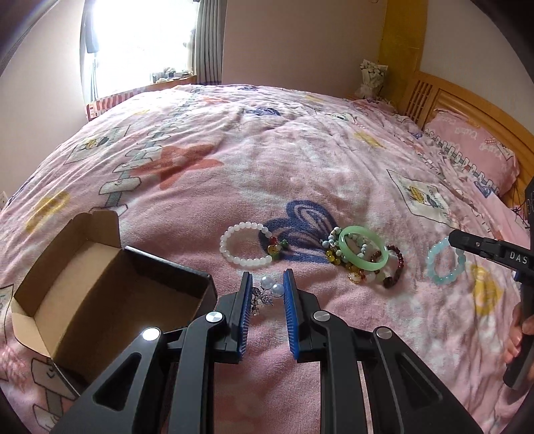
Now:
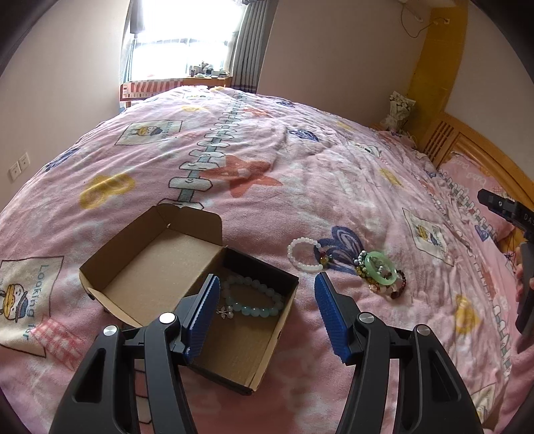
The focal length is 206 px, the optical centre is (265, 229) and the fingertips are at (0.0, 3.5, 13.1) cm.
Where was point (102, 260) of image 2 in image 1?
[28, 282]
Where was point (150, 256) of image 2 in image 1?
[67, 273]
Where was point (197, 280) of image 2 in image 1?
[90, 294]
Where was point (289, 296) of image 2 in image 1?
[198, 304]
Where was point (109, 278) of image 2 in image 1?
[38, 301]
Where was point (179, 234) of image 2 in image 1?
[92, 243]
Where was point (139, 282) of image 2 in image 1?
[53, 303]
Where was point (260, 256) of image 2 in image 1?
[182, 255]
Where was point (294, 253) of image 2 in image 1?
[229, 246]
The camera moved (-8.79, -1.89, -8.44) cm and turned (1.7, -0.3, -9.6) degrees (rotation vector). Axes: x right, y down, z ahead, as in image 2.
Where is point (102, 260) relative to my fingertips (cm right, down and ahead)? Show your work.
In image 1: (28, 282)
Lens distortion: too large to triangulate
Depth by eye ≈ 18.8 cm
Right of the camera ≈ -19.5 cm
Down from the camera ≈ 3.7 cm
From the fingertips = (right, down, depth) - fingertips = (-19.5, 3.7, 18.8) - (0.0, 3.5, 13.1) = (-19.5, 0.2, 5.7) cm
Between the fingers? no
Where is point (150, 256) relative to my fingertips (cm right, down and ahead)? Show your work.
In image 1: (67, 273)
Lens distortion: too large to triangulate
Depth by eye ≈ 23.3 cm
Right of the camera ≈ -14.8 cm
Down from the camera ≈ 3.5 cm
From the fingertips = (right, down, depth) - fingertips = (-14.8, 3.5, 23.3) - (0.0, 3.5, 13.1) = (-14.8, 0.0, 10.2) cm
Between the fingers? no
